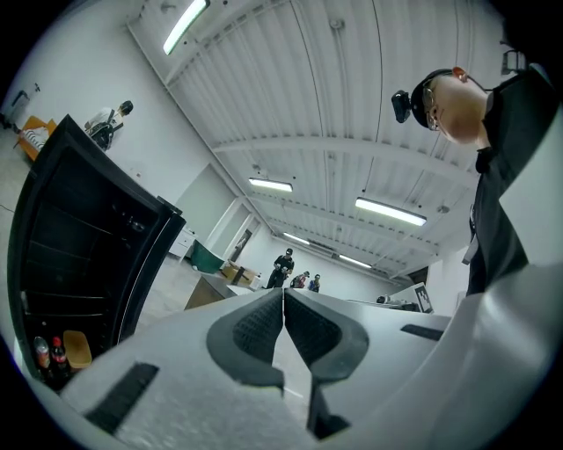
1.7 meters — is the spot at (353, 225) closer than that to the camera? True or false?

false

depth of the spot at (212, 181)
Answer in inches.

133.0 inches

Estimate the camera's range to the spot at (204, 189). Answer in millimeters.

3240 millimeters

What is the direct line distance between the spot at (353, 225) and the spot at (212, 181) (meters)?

3.844 meters

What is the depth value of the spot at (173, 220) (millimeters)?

332 millimeters

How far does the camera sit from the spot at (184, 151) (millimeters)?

2397 millimeters

